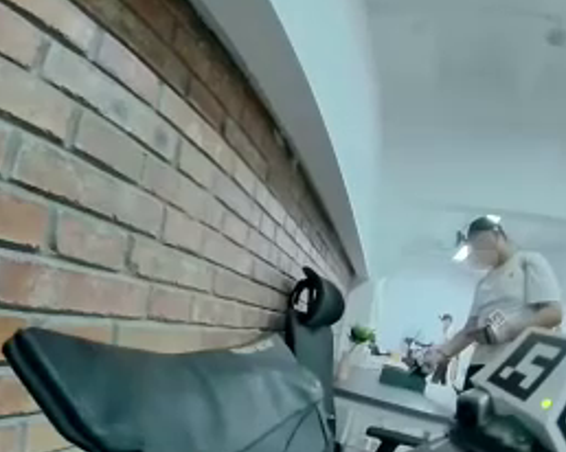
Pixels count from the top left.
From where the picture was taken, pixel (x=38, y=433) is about 242mm away.
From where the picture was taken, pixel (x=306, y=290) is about 1151mm away.
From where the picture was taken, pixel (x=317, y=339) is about 1079mm away.
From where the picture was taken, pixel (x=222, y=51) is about 626mm away.
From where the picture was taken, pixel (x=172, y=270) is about 486mm away.
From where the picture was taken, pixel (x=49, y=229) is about 278mm away.
